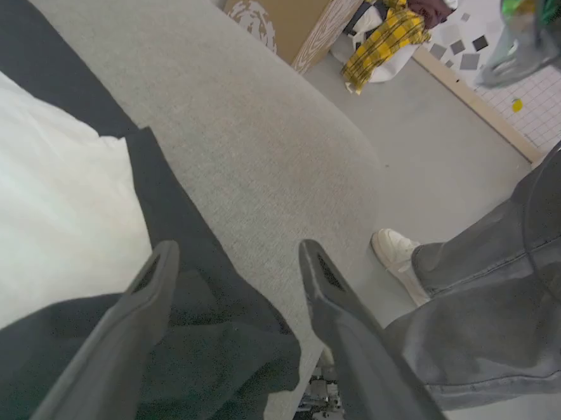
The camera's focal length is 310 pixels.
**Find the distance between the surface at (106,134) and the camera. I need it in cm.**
18.9cm.

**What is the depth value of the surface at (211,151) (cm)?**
23.5cm.

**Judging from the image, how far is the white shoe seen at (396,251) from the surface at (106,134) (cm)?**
88.8cm.

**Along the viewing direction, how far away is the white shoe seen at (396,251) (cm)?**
93.9cm.

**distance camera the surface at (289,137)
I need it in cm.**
29.5cm.

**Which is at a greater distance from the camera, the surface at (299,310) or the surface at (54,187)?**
The surface at (299,310).

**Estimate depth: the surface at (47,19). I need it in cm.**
21.9cm.

